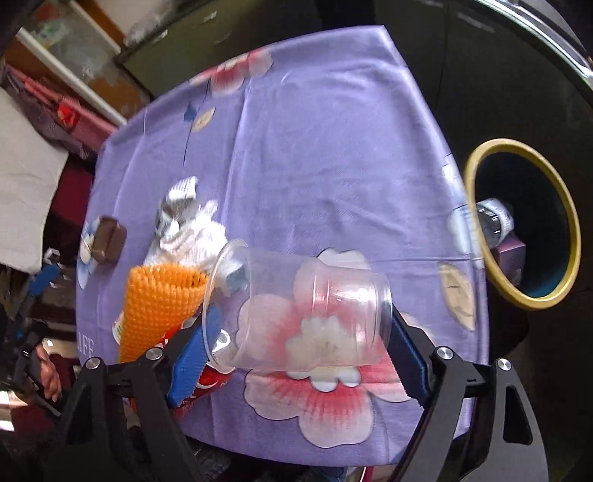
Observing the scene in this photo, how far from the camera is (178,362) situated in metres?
0.068

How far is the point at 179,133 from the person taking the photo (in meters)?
0.313

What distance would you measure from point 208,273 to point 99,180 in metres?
0.440

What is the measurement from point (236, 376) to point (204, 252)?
0.116m

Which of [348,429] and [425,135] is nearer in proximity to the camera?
[348,429]

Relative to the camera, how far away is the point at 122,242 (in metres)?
0.276

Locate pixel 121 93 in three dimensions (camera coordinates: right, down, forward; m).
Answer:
(-1.075, -0.919, 0.929)

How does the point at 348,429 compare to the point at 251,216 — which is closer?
the point at 348,429

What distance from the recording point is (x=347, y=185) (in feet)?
0.680

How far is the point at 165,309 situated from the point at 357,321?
129 mm

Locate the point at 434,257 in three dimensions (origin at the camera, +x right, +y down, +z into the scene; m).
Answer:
(0.112, 0.013, 0.167)

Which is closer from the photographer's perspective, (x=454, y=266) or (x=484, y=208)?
(x=454, y=266)

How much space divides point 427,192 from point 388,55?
0.747 ft

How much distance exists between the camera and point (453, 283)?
156 millimetres

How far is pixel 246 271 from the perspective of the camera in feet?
0.360

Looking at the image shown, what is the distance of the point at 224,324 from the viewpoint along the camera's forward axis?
0.102 m

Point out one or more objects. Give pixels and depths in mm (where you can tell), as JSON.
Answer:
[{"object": "clear plastic cup", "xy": [298, 311]}, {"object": "plastic bottle", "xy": [495, 220], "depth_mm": 225}, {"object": "bin", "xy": [572, 238]}, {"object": "purple box", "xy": [511, 254]}]

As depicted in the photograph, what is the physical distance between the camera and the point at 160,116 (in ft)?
1.139
